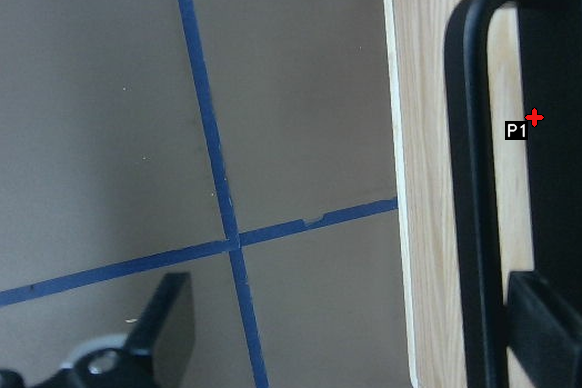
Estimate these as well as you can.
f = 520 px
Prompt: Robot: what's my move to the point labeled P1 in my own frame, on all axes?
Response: Shift 63mm to the right, 49mm up and 27mm forward.

